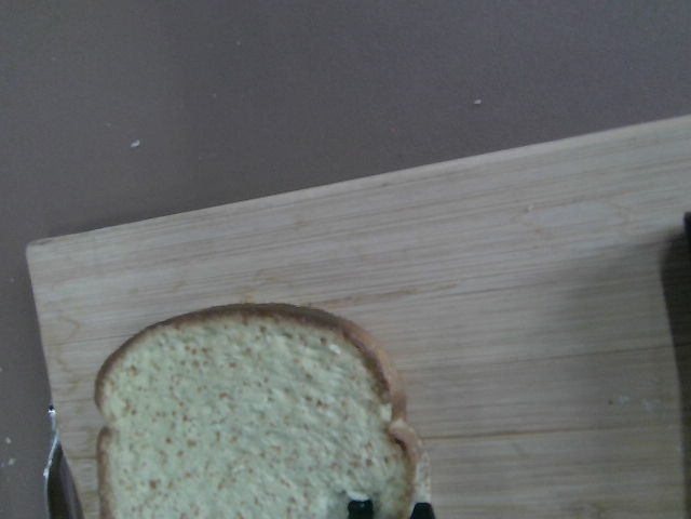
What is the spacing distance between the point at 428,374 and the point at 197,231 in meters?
0.094

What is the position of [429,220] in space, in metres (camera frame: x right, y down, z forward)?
(0.026, -0.012, 0.159)

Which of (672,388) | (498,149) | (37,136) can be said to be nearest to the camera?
(672,388)

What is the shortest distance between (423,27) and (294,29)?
1.88 inches

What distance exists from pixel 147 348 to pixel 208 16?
0.127 meters

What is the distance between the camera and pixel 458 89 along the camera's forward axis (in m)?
0.172

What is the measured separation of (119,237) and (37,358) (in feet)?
0.257

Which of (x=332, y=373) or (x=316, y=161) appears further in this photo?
(x=316, y=161)

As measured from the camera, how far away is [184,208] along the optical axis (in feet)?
0.649

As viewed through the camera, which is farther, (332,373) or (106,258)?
(106,258)

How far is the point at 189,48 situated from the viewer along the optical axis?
0.638 ft

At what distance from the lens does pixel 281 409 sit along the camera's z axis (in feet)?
0.494

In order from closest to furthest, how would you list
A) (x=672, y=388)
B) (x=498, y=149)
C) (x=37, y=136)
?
(x=672, y=388) < (x=498, y=149) < (x=37, y=136)

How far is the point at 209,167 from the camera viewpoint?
195 millimetres

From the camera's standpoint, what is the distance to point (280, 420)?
0.151 m

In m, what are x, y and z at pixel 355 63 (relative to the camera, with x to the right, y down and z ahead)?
(0.003, -0.070, 0.180)

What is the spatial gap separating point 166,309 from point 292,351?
0.194 ft

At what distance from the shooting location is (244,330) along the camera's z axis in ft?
0.502

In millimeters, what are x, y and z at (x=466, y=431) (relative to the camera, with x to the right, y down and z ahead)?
(38, 55, 159)

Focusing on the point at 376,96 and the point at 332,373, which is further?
the point at 376,96

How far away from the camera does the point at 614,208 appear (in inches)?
5.75

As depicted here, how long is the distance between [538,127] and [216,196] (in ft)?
0.392

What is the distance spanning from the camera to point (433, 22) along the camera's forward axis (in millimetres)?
173
